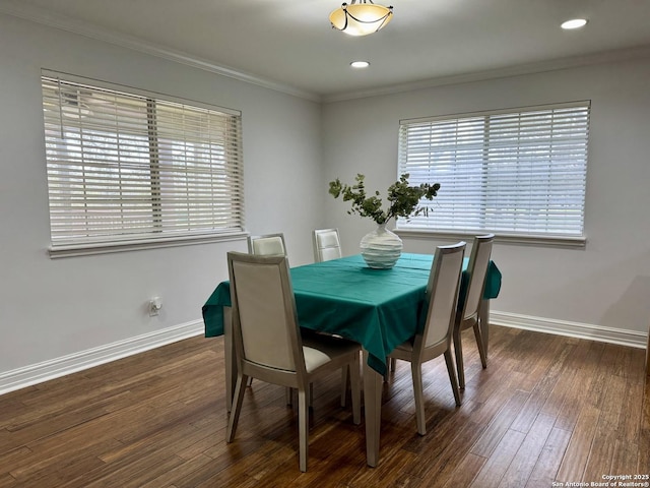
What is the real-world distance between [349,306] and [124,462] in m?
1.31

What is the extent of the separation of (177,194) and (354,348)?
235 centimetres

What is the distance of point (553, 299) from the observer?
4.09 metres

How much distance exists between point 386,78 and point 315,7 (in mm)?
1907

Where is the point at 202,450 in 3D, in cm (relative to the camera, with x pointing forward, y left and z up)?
(218, 61, -102)

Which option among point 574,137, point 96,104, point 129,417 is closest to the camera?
point 129,417

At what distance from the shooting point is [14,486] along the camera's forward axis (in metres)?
1.92

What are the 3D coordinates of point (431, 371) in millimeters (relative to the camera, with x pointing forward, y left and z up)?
(3189, -769, -923)

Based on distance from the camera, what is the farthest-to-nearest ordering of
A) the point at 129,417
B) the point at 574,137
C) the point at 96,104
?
the point at 574,137, the point at 96,104, the point at 129,417

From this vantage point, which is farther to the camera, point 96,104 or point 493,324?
point 493,324

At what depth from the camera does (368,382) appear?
6.72 ft

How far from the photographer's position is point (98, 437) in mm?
2312

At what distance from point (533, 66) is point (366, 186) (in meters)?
2.08

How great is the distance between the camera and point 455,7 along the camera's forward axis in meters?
2.77

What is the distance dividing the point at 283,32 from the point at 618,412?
3.27 meters

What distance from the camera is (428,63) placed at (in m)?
3.97

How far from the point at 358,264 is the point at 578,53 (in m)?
2.61

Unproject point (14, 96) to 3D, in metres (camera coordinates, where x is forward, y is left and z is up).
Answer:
(2.83, 2.00, 0.95)

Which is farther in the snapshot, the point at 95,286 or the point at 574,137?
the point at 574,137

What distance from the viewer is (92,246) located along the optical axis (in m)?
3.26

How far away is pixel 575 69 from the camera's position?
12.6 feet

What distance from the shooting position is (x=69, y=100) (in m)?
3.13

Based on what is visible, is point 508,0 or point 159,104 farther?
point 159,104
